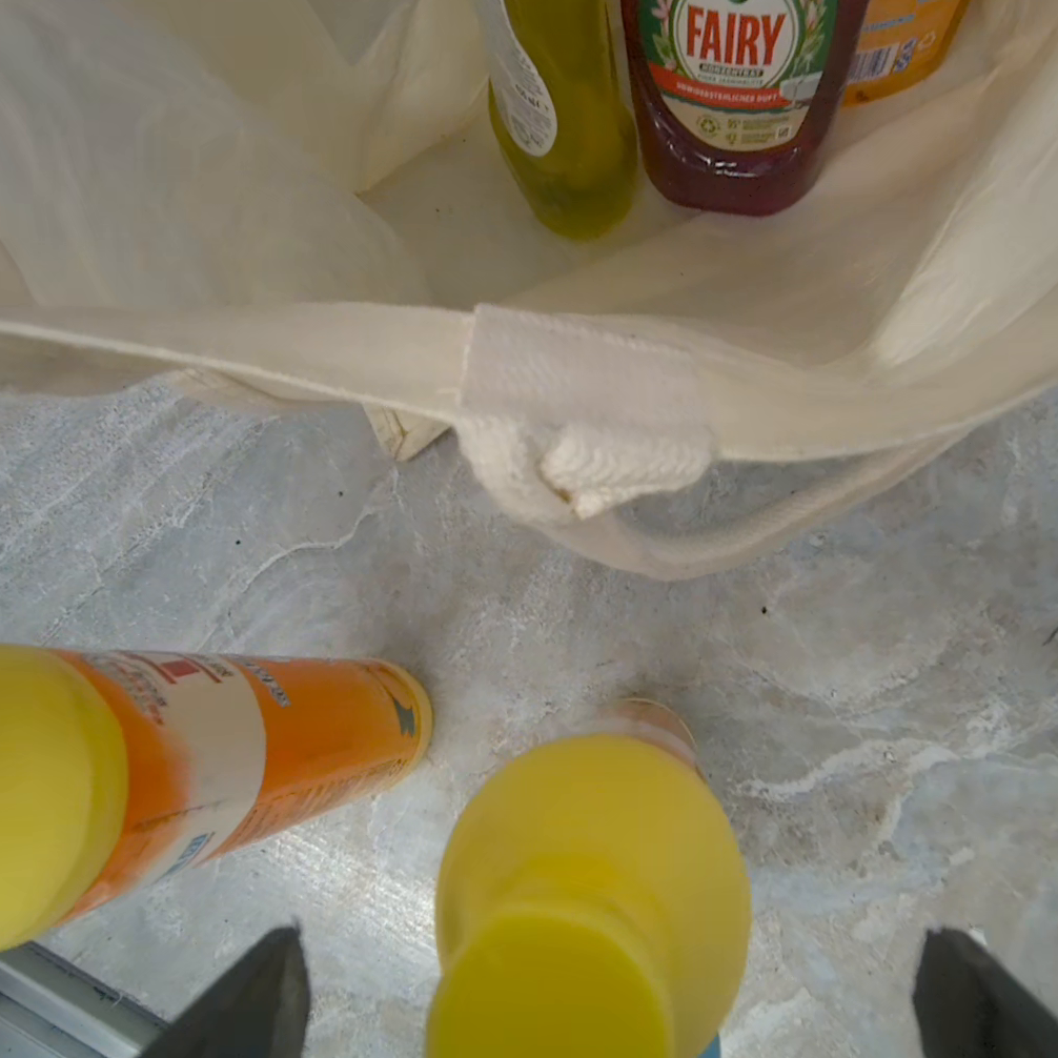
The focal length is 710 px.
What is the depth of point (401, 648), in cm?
32.8
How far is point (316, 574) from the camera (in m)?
0.336
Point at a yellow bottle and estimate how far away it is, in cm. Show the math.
Position in the image: (563, 125)
Endpoints: (490, 93), (615, 70)
Apparent span = √((615 − 490)² + (93 − 70)²) = 127 px
Physical span ≈ 5.0 cm
Depth = focal length × physical span / apparent span = 710 × 5.0 / 127 = 28.0 cm
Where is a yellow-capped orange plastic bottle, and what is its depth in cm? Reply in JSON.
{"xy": [16, 782], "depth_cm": 12.2}
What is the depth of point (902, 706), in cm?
30.9
